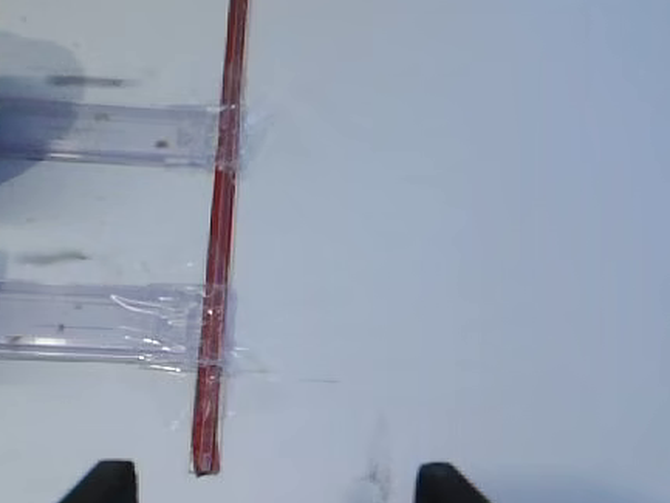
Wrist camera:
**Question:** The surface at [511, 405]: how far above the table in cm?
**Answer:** 0.0cm

